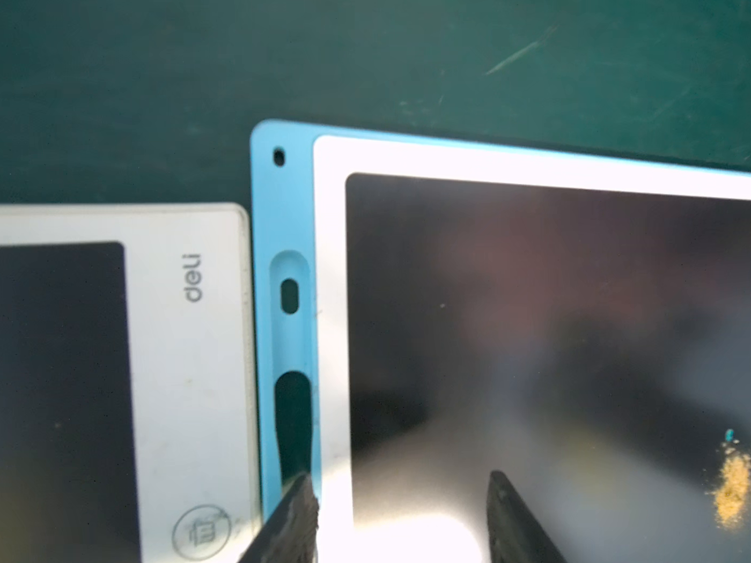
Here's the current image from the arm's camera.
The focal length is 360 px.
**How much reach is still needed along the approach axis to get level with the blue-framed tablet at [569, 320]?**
1.8 inches

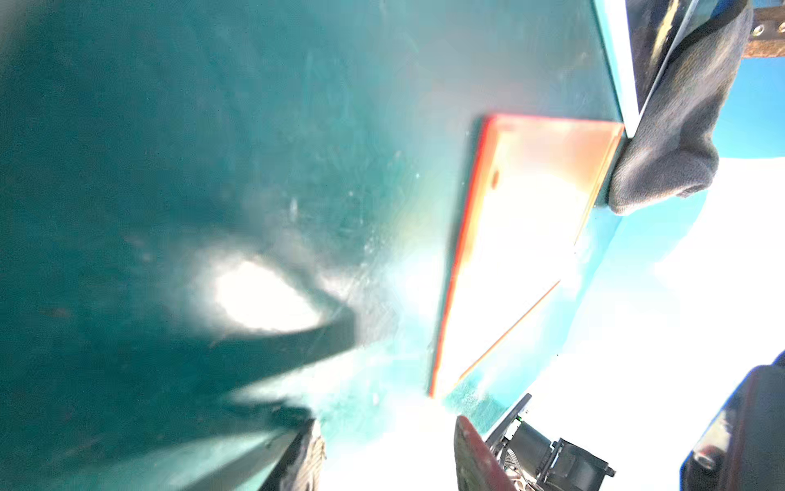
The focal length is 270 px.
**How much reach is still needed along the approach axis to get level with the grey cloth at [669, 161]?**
8.6 inches

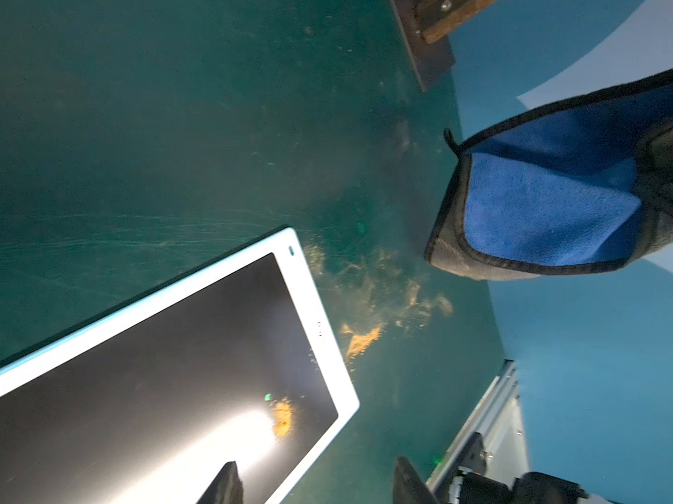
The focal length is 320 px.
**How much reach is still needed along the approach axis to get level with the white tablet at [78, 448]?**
2.2 inches

